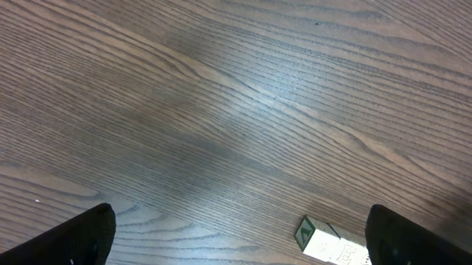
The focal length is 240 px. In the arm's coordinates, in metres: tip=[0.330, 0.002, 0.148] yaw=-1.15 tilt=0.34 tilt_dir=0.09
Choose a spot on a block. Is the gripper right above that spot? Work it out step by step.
Block: at (317, 238)
Going straight down, the gripper lands at: (219, 145)
Error right in the image ~ 0.098 m
Error up in the image ~ -0.093 m
Image right, in the arm's axes = (cos(yaw), sin(yaw)) = (cos(-1.15), sin(-1.15)) = (0.408, -0.913)
Image up, in the arm's axes = (-sin(yaw), cos(yaw)) = (0.913, 0.408)
Move = error right * image right + error up * image up = 0.098 * (0.408, -0.913) + (-0.093) * (0.913, 0.408) = (-0.045, -0.127) m
Goal = tip + move = (0.330, 0.002) + (-0.045, -0.127) = (0.285, -0.125) m
Distance to move = sqrt((-0.045)**2 + (-0.127)**2) = 0.135 m
Lined up (within 0.02 m)? 0.135 >= 0.02, so no
